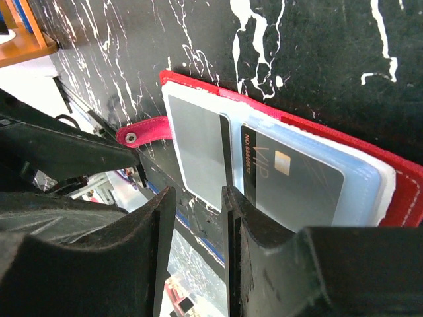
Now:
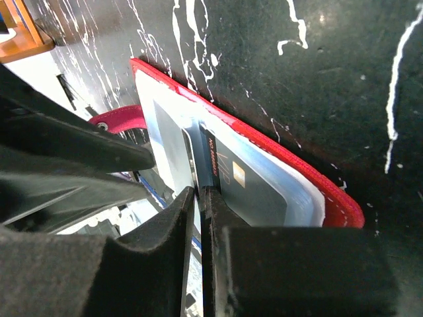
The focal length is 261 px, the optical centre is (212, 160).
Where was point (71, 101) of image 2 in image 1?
[67, 103]
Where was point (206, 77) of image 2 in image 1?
[265, 96]
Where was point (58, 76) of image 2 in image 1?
[54, 78]
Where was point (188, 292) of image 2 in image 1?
[184, 296]
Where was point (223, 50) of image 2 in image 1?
[293, 74]
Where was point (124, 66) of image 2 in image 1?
[155, 76]
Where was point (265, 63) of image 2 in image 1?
[342, 90]
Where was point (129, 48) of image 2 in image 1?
[166, 60]
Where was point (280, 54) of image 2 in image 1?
[362, 84]
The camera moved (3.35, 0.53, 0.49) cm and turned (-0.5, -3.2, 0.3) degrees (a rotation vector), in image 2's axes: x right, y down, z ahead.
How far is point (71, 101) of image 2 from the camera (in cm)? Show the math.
Match in image 1: (67, 103)
Lens distortion: small
With the camera's turn undone = (67, 103) rotated by (0.5, 3.2, -0.3) degrees = (85, 103)
Shift in x = 85 − 71 = 14 px
Pixels from centre = 85 − 212 = -127 px
Depth = (focal length × move right − pixels from centre × move ahead) / shift = (261 × 3.35 − (-127) × 0.49) / 14 = (874.35 − (-62.23)) / 14 = 936.58 / 14 = 66.9 cm
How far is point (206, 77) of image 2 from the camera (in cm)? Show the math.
Match in image 1: (265, 96)
Lens distortion: small
With the camera's turn undone = (265, 96) rotated by (0.5, 3.2, -0.3) degrees = (280, 92)
Shift in x = 280 − 206 = 74 px
Pixels from centre = 280 − 212 = 68 px
Depth = (focal length × move right − pixels from centre × move ahead) / shift = (261 × 3.35 − 68 × 0.49) / 74 = (874.35 − 33.32) / 74 = 841.03 / 74 = 11.4 cm
